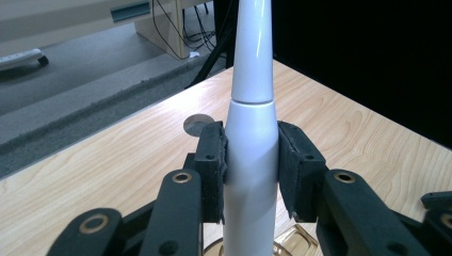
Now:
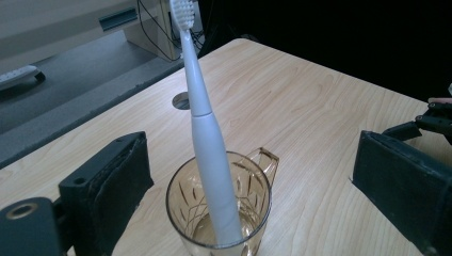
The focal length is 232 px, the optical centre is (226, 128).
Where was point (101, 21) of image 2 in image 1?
[113, 12]
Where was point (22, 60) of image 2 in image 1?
[26, 44]
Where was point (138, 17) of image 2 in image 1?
[150, 11]
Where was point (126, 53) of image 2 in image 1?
[134, 46]
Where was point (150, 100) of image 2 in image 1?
[159, 120]
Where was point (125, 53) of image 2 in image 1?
[133, 46]
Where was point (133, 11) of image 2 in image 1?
[147, 4]
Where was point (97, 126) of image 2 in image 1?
[97, 146]
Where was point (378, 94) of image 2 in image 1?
[413, 142]
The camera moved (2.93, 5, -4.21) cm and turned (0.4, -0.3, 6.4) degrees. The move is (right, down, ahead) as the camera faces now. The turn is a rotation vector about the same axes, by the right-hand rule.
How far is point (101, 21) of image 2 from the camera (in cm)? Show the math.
In image 1: (113, 12)
Lens distortion: small
Corrected for the turn = (113, 12) rotated by (-0.4, 0.3, -6.4) degrees = (103, 27)
Disparity in y = 27 - 21 = 6 px, too small to triangulate
Estimated depth ≈ 119.4 cm
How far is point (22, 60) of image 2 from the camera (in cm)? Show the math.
In image 1: (26, 44)
Lens distortion: small
Corrected for the turn = (26, 44) rotated by (-0.4, 0.3, -6.4) degrees = (21, 69)
Disparity in y = 69 - 60 = 9 px, too small to triangulate
Estimated depth ≈ 103.1 cm
